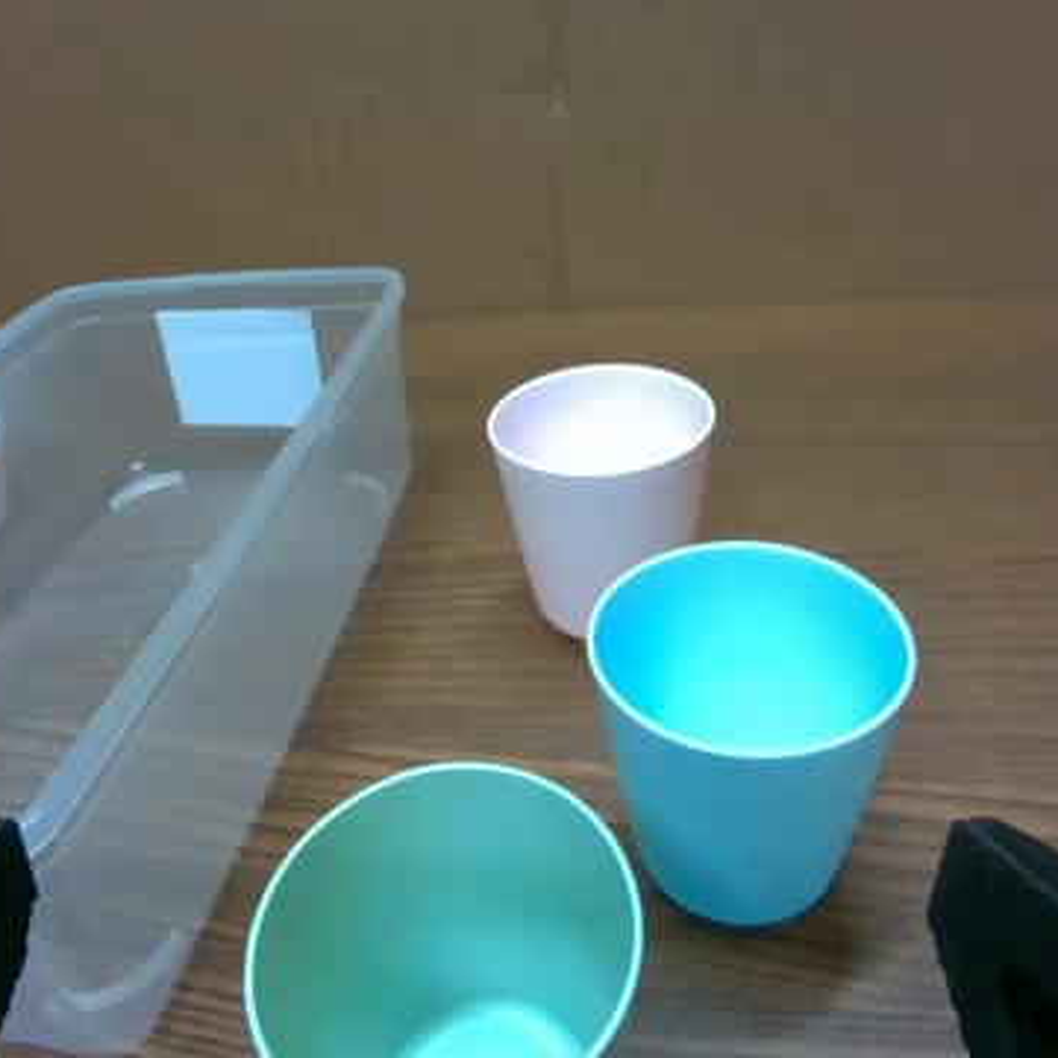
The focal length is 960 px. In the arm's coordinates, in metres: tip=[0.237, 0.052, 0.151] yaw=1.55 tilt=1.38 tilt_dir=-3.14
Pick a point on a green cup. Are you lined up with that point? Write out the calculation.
Green cup: at (448, 941)
Where the gripper would land if it went straight down: below the image
Gap right in the image ~ -0.020 m
Gap up in the image ~ 0.072 m
Image right, in the arm's axes = (cos(yaw), sin(yaw)) = (cos(1.55), sin(1.55)) = (0.021, 1.000)
Image up, in the arm's axes = (-sin(yaw), cos(yaw)) = (-1.000, 0.021)
Move = gap right * image right + gap up * image up = -0.020 * (0.021, 1.000) + 0.072 * (-1.000, 0.021) = (-0.072, -0.018) m
Goal = tip + move = (0.237, 0.052) + (-0.072, -0.018) = (0.165, 0.034) m
Length of the move = sqrt((-0.072)**2 + (-0.018)**2) = 0.074 m
Lined up (within 0.02 m)? 0.074 >= 0.02, so no
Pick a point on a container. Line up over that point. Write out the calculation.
Container: at (60, 689)
Where the gripper would land if it went straight down: below the image
Gap right in the image ~ -0.184 m
Gap up in the image ~ 0.211 m
Image right, in the arm's axes = (cos(yaw), sin(yaw)) = (cos(1.55), sin(1.55)) = (0.021, 1.000)
Image up, in the arm's axes = (-sin(yaw), cos(yaw)) = (-1.000, 0.021)
Move = gap right * image right + gap up * image up = -0.184 * (0.021, 1.000) + 0.211 * (-1.000, 0.021) = (-0.215, -0.180) m
Goal = tip + move = (0.237, 0.052) + (-0.215, -0.180) = (0.022, -0.128) m
Length of the move = sqrt((-0.215)**2 + (-0.180)**2) = 0.280 m
Lined up already (within 0.02 m)? 0.280 >= 0.02, so no
